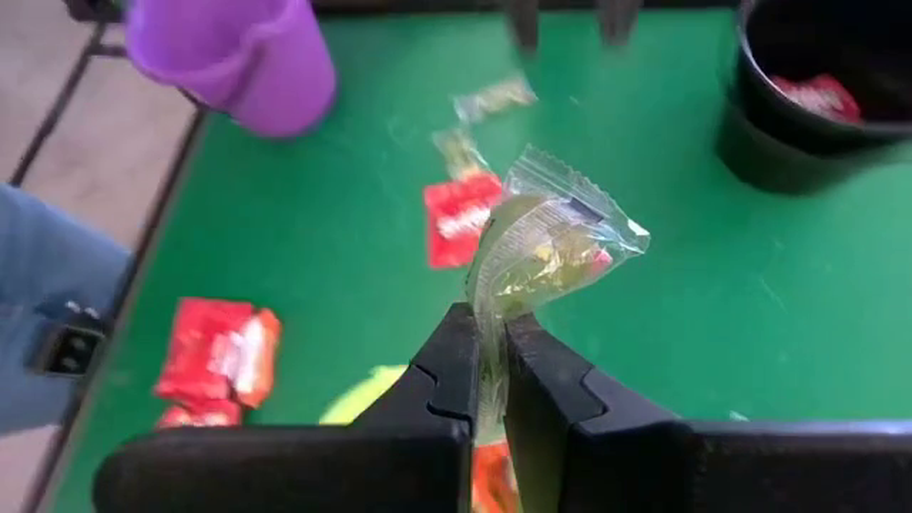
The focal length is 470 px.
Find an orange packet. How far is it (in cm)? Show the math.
Pixel: (254, 378)
Edges: (250, 406), (263, 310)
Apparent size = √((263 − 250)² + (406 − 310)²) = 97 px
Real size ≈ 8.1 cm
Distance = focal length × real size / apparent size = 470 × 8.1 / 97 = 39.2 cm
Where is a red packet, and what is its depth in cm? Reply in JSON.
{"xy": [821, 94], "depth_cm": 37.0}
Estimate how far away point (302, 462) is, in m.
0.036
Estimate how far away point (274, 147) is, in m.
0.495
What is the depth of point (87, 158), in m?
1.788
